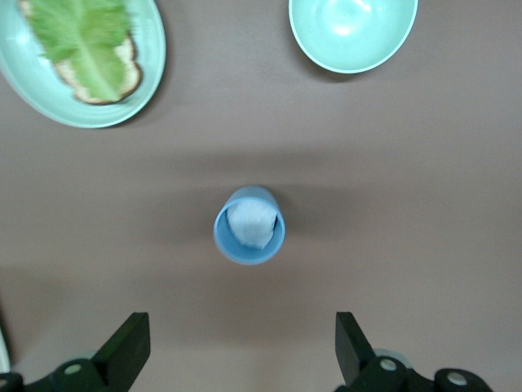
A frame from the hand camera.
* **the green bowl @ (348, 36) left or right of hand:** right
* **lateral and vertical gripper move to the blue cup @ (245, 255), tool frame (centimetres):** left: 1.2, down: 2.5
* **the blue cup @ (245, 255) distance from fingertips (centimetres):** 22.4
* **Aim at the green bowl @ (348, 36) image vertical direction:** up
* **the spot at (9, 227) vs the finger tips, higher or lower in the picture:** higher
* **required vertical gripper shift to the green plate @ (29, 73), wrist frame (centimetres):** up: 19.8
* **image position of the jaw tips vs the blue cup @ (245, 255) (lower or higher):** lower
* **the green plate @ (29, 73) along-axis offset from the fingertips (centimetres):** 24.0
